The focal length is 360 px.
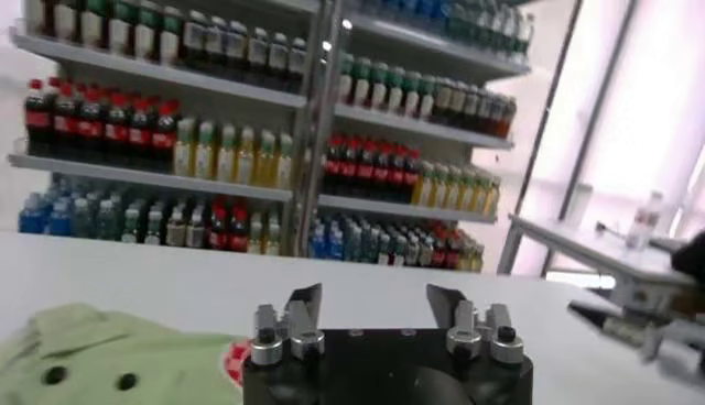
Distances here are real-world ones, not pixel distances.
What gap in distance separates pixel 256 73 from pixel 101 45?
493 millimetres

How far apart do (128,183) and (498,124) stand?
162.6cm

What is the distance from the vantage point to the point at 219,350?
35.7cm

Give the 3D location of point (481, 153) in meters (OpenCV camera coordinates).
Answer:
(0.676, -0.286, 1.897)

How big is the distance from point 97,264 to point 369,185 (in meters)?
1.153

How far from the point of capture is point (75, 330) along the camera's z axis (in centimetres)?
33.7

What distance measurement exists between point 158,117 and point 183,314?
41.69 inches

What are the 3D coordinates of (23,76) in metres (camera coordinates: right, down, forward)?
(-1.346, -0.539, 1.476)

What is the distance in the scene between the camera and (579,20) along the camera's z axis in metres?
2.216

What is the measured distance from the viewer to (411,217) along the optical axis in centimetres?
185.1

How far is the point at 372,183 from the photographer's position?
153.4cm

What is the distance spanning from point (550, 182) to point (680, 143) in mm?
1185

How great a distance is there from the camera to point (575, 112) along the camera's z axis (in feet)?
7.952

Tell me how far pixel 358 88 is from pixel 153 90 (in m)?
0.828

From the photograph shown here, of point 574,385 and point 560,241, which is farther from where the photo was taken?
point 560,241

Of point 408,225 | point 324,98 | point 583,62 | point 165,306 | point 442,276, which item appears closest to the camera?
point 165,306

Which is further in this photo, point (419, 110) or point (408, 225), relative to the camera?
point (408, 225)

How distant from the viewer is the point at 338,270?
0.626 meters

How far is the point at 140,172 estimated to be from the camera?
122.8 cm

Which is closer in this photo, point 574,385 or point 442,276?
point 574,385

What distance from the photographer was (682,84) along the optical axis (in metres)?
2.589

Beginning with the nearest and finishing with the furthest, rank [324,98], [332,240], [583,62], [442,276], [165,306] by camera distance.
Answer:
[165,306] < [442,276] < [324,98] < [332,240] < [583,62]

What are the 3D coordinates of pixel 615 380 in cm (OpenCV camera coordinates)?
(34.6, 22.6, 47.4)
